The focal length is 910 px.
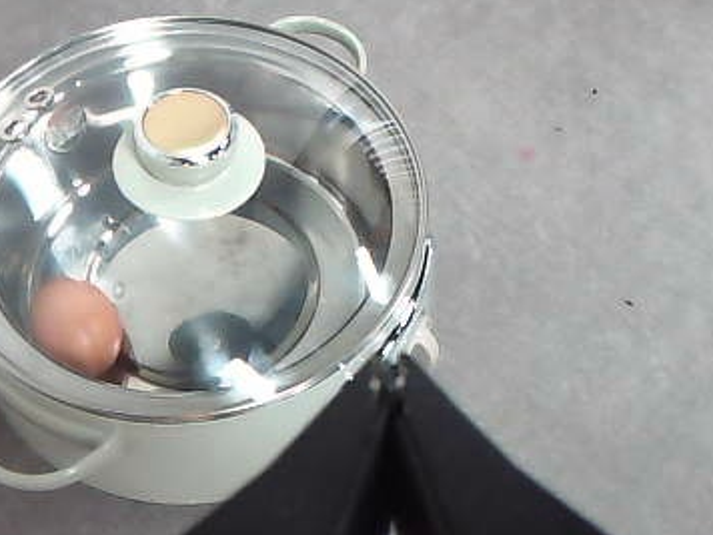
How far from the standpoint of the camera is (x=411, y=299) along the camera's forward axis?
0.457 metres

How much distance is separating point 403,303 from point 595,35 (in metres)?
0.382

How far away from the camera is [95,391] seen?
409mm

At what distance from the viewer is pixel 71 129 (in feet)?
1.658

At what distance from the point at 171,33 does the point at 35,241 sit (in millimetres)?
138

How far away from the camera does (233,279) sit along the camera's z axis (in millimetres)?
578

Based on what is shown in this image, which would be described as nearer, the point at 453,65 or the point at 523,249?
the point at 523,249

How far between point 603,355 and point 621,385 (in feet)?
0.072

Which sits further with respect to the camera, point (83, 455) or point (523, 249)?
point (523, 249)

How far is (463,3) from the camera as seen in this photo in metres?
0.731

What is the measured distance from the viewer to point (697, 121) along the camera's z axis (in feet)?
2.249

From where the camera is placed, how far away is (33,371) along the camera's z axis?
1.350ft

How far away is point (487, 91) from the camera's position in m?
0.686

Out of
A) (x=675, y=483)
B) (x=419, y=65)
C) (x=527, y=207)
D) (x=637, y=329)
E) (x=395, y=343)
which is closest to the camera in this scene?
(x=395, y=343)

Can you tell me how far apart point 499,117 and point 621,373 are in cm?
21.4

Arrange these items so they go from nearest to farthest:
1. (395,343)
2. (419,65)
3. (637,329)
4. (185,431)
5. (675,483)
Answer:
(185,431) < (395,343) < (675,483) < (637,329) < (419,65)

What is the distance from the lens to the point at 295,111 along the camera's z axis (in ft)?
1.751

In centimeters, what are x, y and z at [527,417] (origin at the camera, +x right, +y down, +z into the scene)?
(10.4, 9.1, 55.8)

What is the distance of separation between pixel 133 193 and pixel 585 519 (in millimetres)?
363

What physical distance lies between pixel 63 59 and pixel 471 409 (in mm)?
311

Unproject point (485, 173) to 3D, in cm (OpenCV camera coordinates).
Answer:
(9.3, -6.8, 64.8)

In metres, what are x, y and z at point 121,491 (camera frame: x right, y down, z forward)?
(-0.121, 0.115, 0.486)

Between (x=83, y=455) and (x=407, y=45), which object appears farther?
(x=407, y=45)
